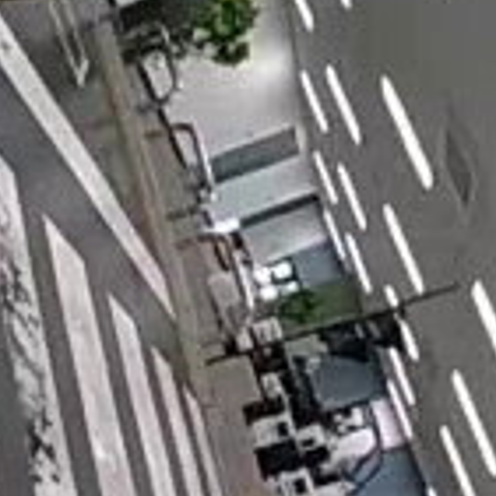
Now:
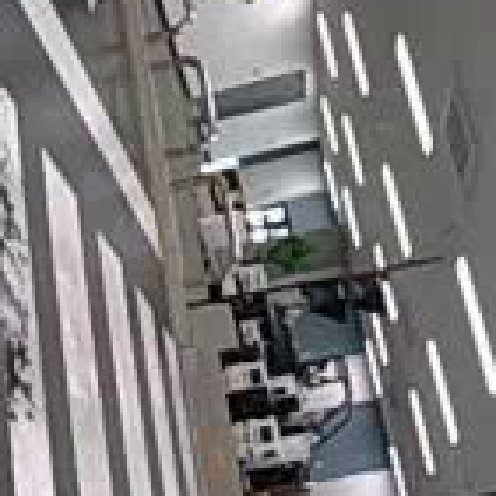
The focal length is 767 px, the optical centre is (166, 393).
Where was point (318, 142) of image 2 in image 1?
[316, 195]
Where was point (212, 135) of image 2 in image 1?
[211, 195]
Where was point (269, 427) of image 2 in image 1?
[301, 479]
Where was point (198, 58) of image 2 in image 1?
[190, 123]
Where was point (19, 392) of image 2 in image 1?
[42, 454]
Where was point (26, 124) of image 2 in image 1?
[26, 192]
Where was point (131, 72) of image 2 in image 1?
[126, 141]
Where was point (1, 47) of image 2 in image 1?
out of view
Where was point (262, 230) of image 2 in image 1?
[271, 287]
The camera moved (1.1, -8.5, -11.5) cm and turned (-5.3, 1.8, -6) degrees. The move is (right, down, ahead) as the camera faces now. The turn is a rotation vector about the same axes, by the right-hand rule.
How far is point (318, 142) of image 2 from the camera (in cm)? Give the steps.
Same point in image 1: (316, 195)
Lens distortion: small
With the camera's turn undone = (316, 195) rotated by (5.3, -1.8, 6) degrees = (319, 135)
Parallax in y = 135 - 142 = -7 px, too small to triangulate
Estimated depth ≈ 822.3 cm
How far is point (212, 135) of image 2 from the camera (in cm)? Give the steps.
Same point in image 1: (211, 195)
Lens distortion: small
With the camera's turn undone = (211, 195) rotated by (5.3, -1.8, 6) degrees = (213, 123)
Parallax in y = 123 - 135 = -12 px
Pixels from centre = 123 - 393 = -270 px
Depth = (focal length · move down - pixels from centre · move ahead) / parallax = (767 · (-8.5) - (-270) · (-11.5)) / (-12) = (-6519.5 - 3105) / (-12) = -9624.5 / (-12) = 802.0 cm
